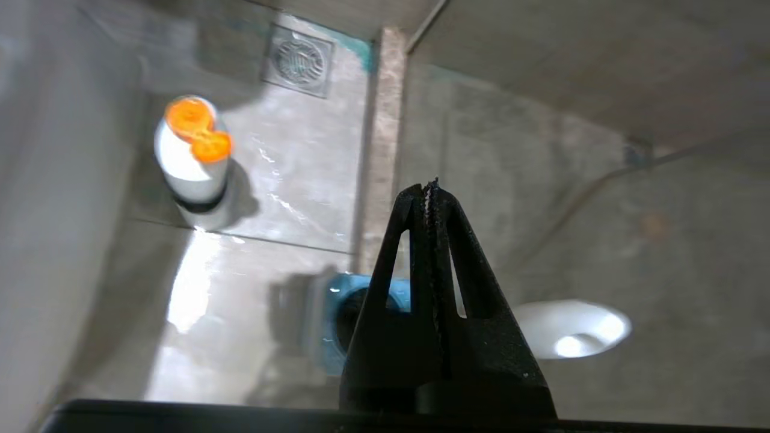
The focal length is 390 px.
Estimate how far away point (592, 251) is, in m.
0.719
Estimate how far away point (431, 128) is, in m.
0.645
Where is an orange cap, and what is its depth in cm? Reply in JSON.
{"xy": [188, 113], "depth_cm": 29.9}
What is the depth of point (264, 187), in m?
0.566
